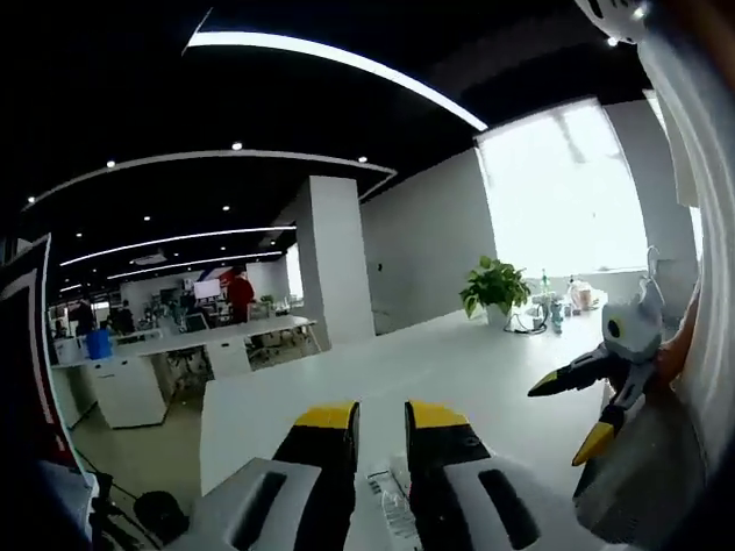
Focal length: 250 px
Question: I want to know how far the spot at (x=252, y=230) is from the camera. (Unit: m)
Answer: 4.7

Question: Which is nearer in depth, the spot at (x=333, y=205) or the spot at (x=562, y=219)?
Answer: spot at (x=562, y=219)

Question: Say how far the spot at (x=270, y=324) is from the spot at (x=449, y=233). (Unit: m)
Answer: 2.4

